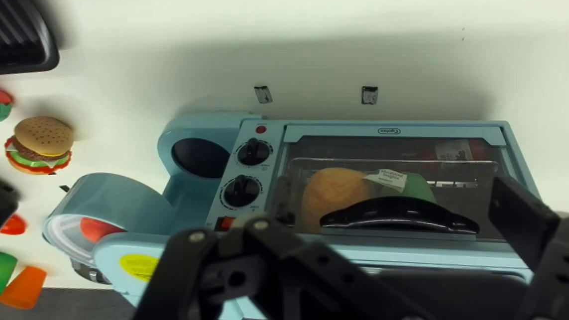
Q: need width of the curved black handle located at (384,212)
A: Around 1.1 inches, I'd say.
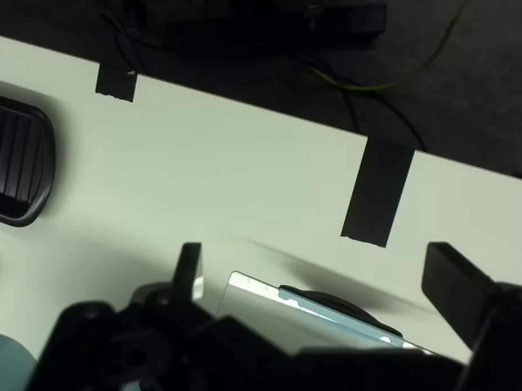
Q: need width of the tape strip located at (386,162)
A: Around 2.0 inches, I'd say.
